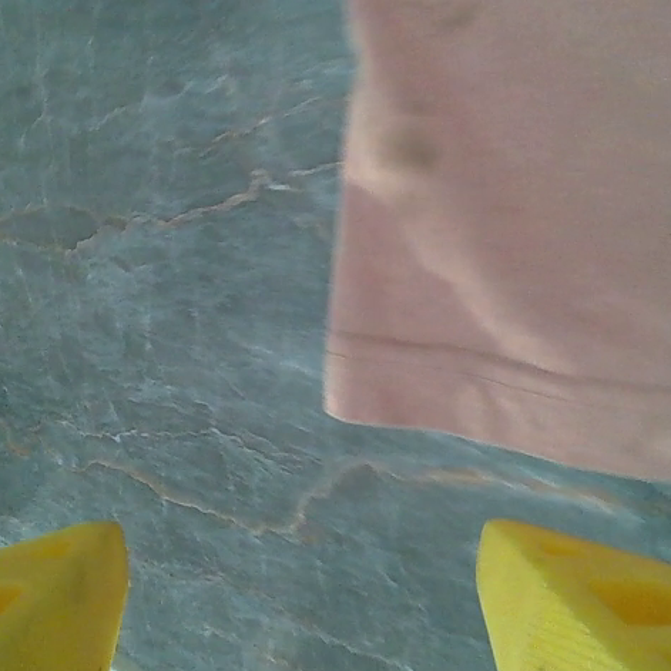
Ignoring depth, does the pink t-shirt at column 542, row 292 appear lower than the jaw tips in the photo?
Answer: no
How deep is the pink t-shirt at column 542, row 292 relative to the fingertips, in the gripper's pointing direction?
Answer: 0.064 m
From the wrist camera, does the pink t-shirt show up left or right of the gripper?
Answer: right
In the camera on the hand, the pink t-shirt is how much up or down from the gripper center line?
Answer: 0.021 m up
